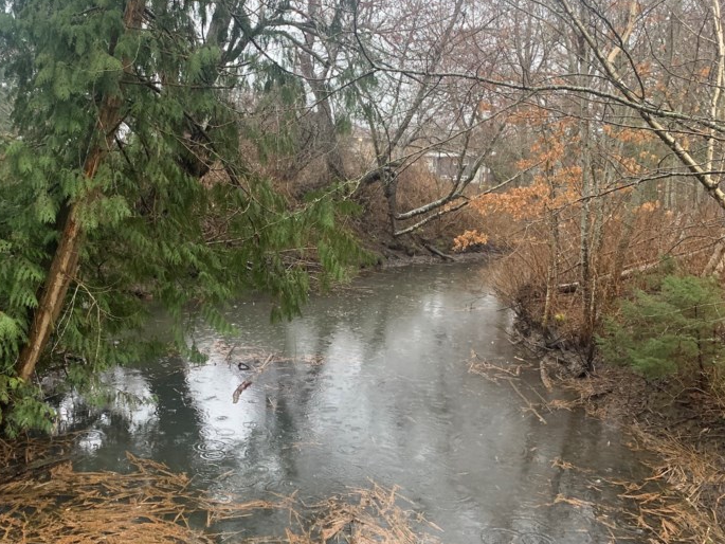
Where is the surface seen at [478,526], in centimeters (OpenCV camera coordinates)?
(91, 199, 491)

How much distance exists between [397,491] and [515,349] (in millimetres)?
5827

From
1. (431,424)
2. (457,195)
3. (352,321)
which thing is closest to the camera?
(431,424)

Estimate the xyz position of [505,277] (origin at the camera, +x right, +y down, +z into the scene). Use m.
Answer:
(2.79, 0.12, 12.52)

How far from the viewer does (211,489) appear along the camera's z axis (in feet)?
17.1

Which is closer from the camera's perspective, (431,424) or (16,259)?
(16,259)

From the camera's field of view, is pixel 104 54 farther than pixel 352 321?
No

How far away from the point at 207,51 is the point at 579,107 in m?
5.67

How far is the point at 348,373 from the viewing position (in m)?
9.00

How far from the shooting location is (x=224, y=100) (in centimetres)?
597

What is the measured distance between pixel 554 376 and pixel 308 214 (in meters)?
5.27

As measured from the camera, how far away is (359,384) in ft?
27.9

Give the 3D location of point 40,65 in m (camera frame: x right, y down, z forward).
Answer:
(-2.45, -1.58, 4.71)

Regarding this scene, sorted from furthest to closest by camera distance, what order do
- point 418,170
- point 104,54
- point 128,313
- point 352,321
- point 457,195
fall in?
point 418,170 → point 457,195 → point 352,321 → point 128,313 → point 104,54

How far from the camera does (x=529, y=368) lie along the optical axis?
9.73 m

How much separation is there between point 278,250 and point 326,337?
493 cm

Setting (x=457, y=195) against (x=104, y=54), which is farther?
(x=457, y=195)

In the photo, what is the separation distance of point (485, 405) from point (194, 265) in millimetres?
4096

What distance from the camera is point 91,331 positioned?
5574mm

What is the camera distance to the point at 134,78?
16.8 ft

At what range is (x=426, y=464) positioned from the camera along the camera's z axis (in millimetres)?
6060

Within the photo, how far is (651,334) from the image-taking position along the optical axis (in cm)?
740

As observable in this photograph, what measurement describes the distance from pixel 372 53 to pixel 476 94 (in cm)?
446
